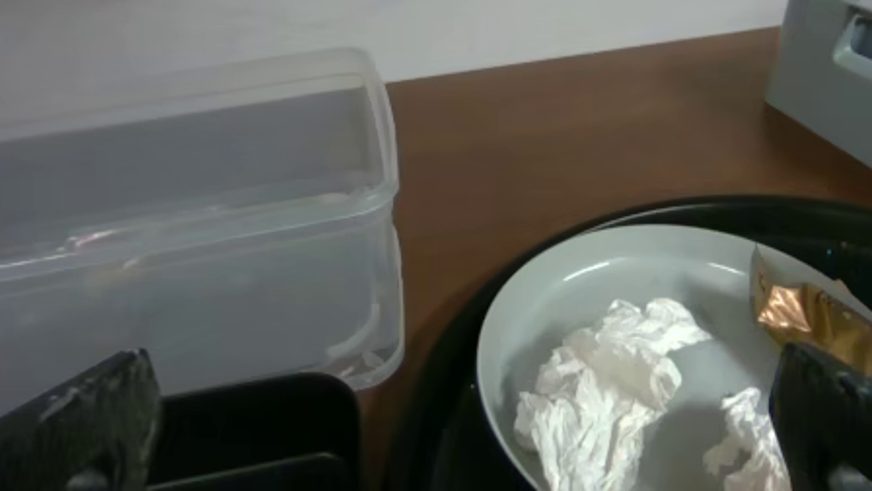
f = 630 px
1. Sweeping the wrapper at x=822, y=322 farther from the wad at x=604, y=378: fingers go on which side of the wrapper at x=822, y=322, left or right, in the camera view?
left
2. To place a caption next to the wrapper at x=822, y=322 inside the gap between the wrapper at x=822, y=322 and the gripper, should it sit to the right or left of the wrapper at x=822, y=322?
left
